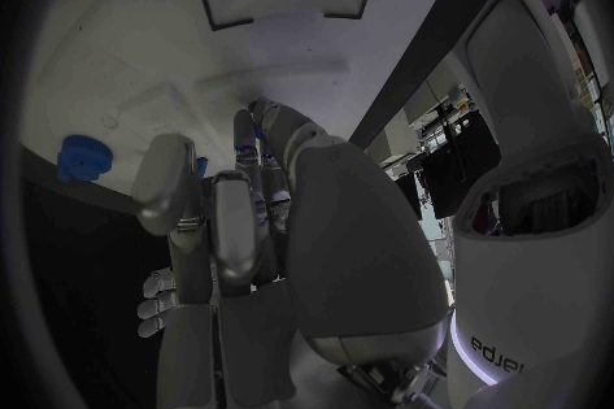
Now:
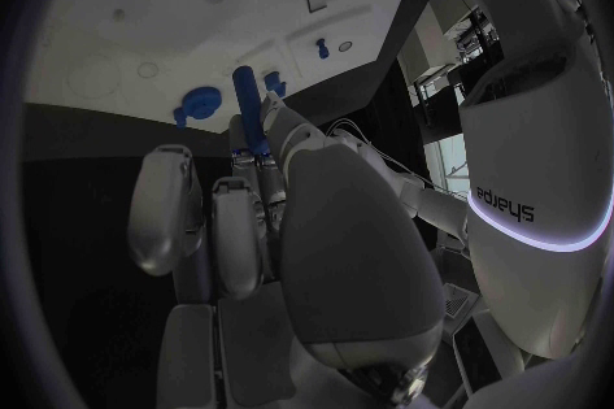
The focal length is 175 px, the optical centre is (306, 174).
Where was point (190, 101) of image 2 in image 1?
[70, 151]
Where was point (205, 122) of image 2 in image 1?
[108, 180]
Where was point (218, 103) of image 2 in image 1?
[106, 167]
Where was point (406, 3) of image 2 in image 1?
[400, 74]
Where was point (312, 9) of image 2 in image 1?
[223, 23]
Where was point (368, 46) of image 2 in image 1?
[335, 128]
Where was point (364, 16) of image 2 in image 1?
[336, 77]
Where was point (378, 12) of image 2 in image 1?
[359, 77]
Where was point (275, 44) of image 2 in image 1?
[177, 96]
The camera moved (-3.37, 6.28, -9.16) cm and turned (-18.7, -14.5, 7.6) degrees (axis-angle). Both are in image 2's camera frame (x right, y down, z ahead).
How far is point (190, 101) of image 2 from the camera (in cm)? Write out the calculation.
Same point in image 1: (70, 151)
Lens distortion: too large to triangulate
Depth ≈ 20.2 cm
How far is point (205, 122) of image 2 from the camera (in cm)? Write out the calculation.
Same point in image 1: (108, 180)
Lens distortion: too large to triangulate
Depth ≈ 30.5 cm
